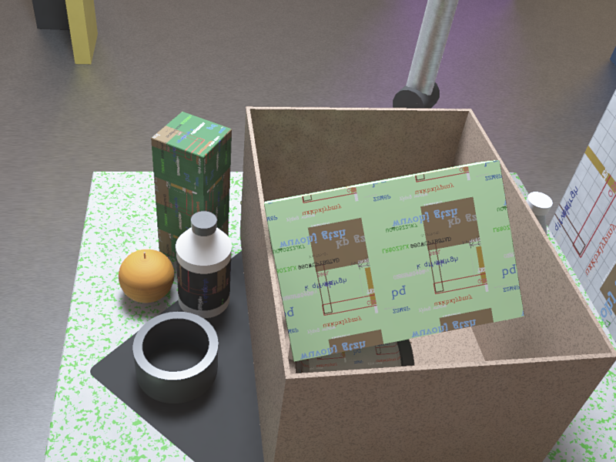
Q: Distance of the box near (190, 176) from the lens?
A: 790 millimetres
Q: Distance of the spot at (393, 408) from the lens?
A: 578 millimetres
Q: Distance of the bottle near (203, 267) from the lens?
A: 769 millimetres
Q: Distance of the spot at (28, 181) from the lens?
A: 1974 millimetres
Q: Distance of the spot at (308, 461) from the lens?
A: 624 millimetres
